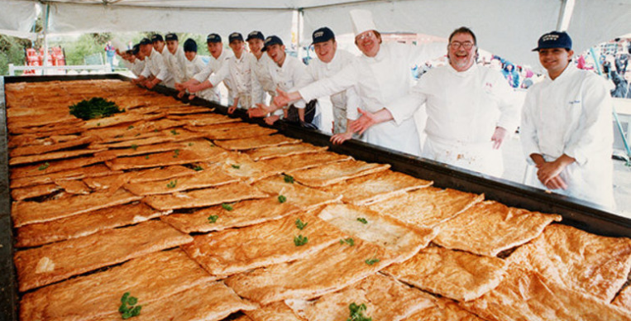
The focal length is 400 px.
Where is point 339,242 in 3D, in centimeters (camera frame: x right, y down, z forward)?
(12, 42, 202)

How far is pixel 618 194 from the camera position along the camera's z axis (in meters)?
6.16

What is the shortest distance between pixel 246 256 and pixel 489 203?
1.48m

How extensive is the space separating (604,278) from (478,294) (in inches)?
24.4

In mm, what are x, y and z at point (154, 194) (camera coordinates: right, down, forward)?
(-1013, 216, 2520)

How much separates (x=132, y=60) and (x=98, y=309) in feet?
37.1

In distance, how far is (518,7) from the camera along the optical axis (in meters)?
4.79

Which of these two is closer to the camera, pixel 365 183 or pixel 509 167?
pixel 365 183

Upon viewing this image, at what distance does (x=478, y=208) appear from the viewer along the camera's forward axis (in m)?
2.36

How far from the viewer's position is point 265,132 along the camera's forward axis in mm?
4215

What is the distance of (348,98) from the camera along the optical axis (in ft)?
15.3

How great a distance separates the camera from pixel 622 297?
1601 mm

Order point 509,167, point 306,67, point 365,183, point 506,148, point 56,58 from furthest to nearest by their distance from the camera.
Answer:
point 56,58
point 506,148
point 509,167
point 306,67
point 365,183

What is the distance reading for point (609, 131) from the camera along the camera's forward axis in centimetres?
301

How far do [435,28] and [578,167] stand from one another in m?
3.26

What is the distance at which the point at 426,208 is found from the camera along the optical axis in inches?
94.6

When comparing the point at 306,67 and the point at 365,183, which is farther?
the point at 306,67

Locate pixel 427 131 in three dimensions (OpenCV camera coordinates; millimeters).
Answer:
(1108, -291, 3980)

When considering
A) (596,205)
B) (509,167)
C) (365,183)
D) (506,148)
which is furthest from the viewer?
(506,148)

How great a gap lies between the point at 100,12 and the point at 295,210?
919cm

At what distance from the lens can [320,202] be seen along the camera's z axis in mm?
2461

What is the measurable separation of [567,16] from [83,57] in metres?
29.3

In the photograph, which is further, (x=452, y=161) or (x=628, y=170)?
(x=628, y=170)
